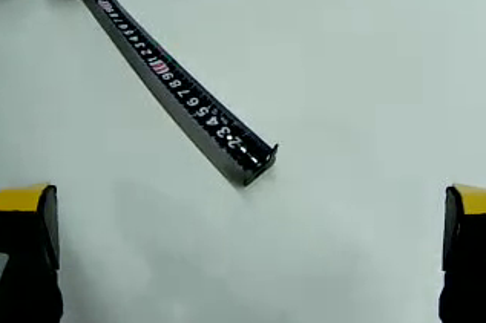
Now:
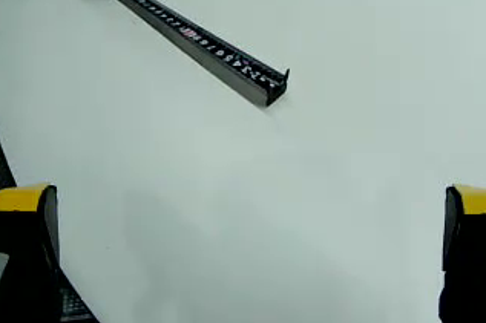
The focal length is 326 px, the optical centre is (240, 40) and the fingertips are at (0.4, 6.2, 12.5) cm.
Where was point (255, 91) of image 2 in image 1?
[231, 163]
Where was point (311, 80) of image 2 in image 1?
[310, 122]
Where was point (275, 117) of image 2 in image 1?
[255, 200]
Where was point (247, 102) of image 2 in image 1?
[221, 176]
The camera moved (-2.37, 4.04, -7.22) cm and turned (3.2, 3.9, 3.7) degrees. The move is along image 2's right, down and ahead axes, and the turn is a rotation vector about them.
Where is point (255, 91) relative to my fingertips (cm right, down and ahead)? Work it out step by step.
Same point in image 1: (231, 163)
Lens distortion: small
Corrected for the turn = (231, 163) rotated by (-3.2, -3.9, -3.7) degrees = (217, 186)
Shift in y = 186 - 91 = 95 px
Pixels from centre = 186 - 40 = 146 px
Depth = (focal length · move down - pixels from centre · move ahead) / shift = (326 · 4.04 - 146 · (-7.22)) / 95 = (1317.04 - (-1054.12)) / 95 = 2371.16 / 95 = 25.0 cm
Right of the camera = (x - centre x) · depth / focal length = (255 - 240) · 25.0 / 326 = 1.2 cm
Down from the camera = (y - centre y) · depth / focal length = (91 - 40) · 25.0 / 326 = 3.9 cm
Offset = (right, down, depth) - fingertips = (1.2, 3.9, 25.0) - (0.4, 6.2, 12.5) = (0.8, -2.3, 12.5) cm
Is that point where the fingertips would close? no
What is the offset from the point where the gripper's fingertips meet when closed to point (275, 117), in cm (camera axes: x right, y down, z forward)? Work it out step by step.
Same point in image 1: (255, 200)
Lens distortion: too large to triangulate
Depth by eye ≈ 23.9 cm
Right of the camera ≈ 2.6 cm
Down from the camera ≈ 5.8 cm
Offset = (right, down, depth) - fingertips = (2.6, 5.8, 23.9) - (0.4, 6.2, 12.5) = (2.2, -0.4, 11.4) cm
Is that point where the fingertips would close? no
